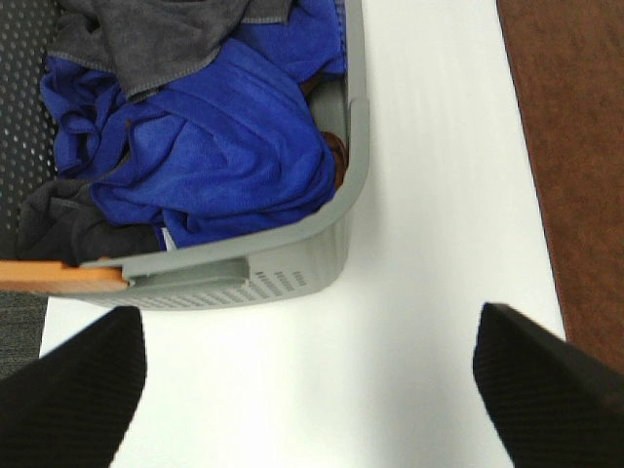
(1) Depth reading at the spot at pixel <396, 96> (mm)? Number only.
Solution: 471
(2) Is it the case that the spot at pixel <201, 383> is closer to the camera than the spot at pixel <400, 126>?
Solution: yes
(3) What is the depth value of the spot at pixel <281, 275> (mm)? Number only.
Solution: 301
